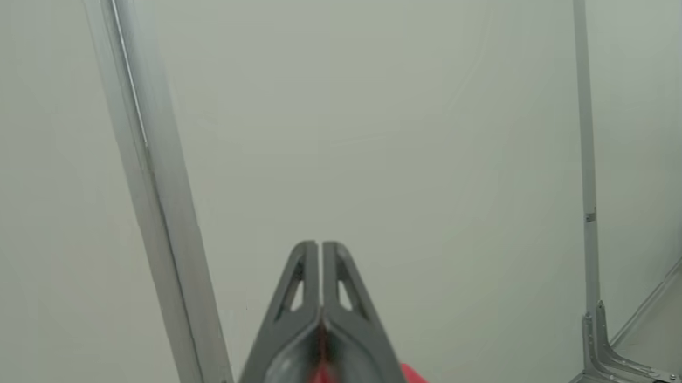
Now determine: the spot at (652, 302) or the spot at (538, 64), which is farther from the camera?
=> spot at (652, 302)
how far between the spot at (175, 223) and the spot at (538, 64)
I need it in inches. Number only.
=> 33.7
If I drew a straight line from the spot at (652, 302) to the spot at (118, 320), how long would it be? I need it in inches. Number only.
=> 64.4
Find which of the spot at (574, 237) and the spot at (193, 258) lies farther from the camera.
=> spot at (574, 237)
